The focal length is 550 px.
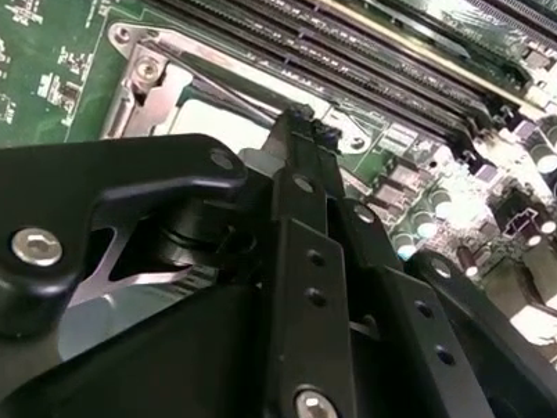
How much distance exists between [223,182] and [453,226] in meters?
0.156

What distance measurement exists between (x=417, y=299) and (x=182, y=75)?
12.2 centimetres

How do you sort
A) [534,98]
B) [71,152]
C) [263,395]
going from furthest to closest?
[534,98] > [71,152] > [263,395]

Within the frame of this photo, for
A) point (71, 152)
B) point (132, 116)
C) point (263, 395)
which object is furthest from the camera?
point (132, 116)

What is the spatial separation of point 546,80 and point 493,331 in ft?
0.409

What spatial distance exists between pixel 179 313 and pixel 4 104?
160mm

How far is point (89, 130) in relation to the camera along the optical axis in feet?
0.678

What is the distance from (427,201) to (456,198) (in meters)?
0.012

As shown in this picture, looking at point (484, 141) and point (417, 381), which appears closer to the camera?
point (417, 381)

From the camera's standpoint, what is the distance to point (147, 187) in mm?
95

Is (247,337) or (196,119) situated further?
(196,119)

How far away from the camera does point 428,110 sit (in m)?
0.201

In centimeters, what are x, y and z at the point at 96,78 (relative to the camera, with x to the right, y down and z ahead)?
(-6.6, -4.7, 19.3)

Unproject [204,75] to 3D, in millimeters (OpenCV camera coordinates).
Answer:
(-26, -46, 188)

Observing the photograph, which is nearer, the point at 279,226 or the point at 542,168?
the point at 279,226

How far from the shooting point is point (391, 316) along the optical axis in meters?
0.091

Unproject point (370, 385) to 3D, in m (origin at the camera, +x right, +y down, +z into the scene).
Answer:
(0.013, 0.026, 0.083)

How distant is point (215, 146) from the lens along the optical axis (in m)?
0.116

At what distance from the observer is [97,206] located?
0.282 ft

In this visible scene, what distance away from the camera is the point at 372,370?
8.5 cm

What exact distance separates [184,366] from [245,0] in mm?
133

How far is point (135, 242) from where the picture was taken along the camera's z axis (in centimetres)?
10.6

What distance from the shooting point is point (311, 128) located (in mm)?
157
